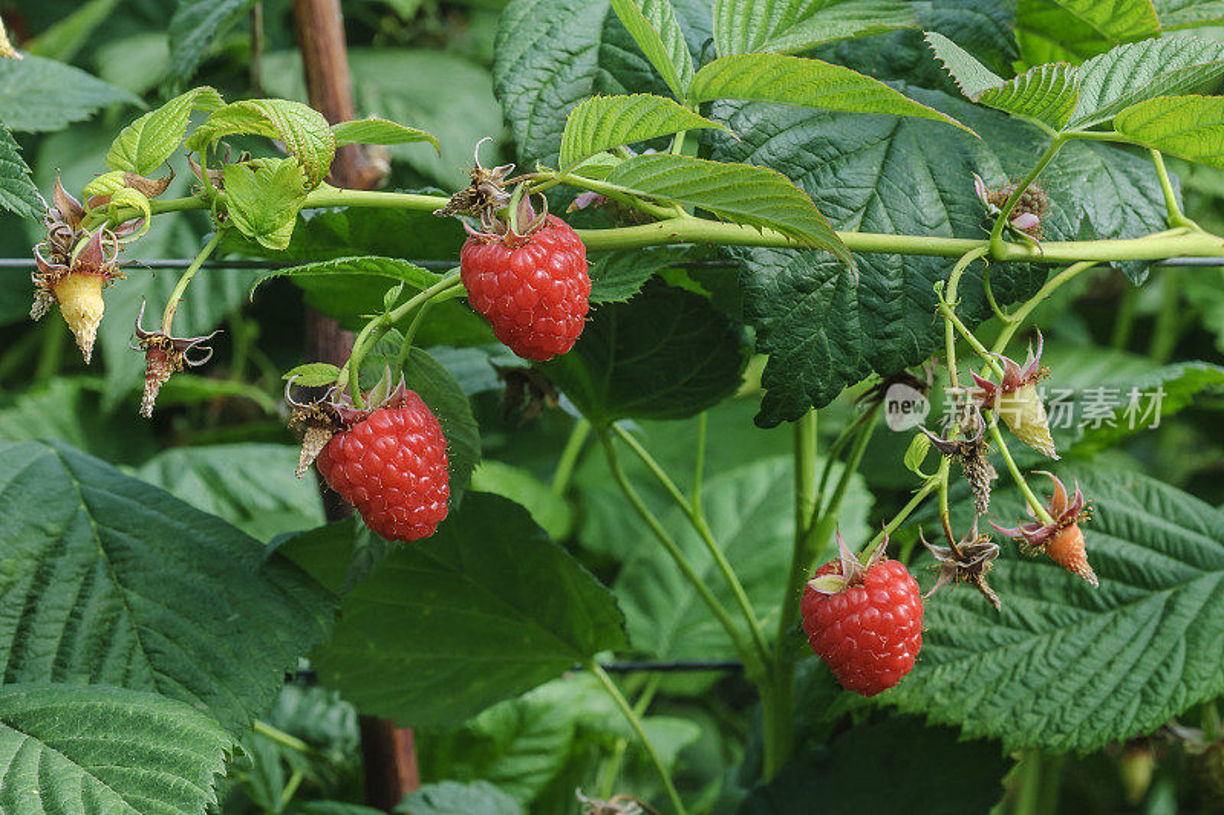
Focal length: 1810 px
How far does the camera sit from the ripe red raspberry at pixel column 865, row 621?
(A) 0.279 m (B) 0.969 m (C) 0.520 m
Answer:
(A) 0.279 m
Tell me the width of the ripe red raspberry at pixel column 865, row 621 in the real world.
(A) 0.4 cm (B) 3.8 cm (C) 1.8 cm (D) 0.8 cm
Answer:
(C) 1.8 cm
